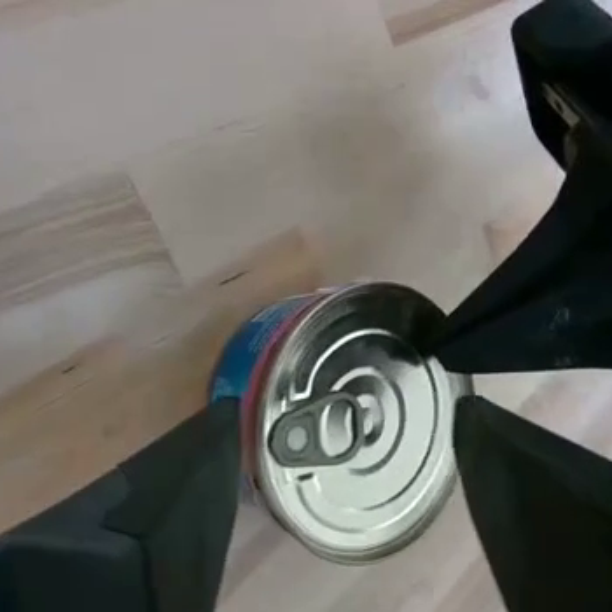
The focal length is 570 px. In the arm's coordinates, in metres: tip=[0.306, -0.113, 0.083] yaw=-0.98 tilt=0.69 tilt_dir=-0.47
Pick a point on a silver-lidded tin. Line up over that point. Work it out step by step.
Silver-lidded tin: pixel (350, 443)
Where the gripper would land: (168, 372)
Error right in the image ≈ 0.041 m
Error up in the image ≈ -0.020 m
Image right, in the arm's axes = (cos(yaw), sin(yaw)) = (cos(-0.98), sin(-0.98)) = (0.557, -0.830)
Image up, in the arm's axes = (-sin(yaw), cos(yaw)) = (0.830, 0.557)
Move = error right * image right + error up * image up = 0.041 * (0.557, -0.830) + (-0.020) * (0.830, 0.557) = (0.006, -0.045) m
New position = tip + move = (0.306, -0.113) + (0.006, -0.045) = (0.312, -0.158) m
Length of the move = sqrt(0.006^2 + (-0.045)^2) = 0.045 m
Lined up to begin with (within 0.02 m)? 0.045 >= 0.02, so no
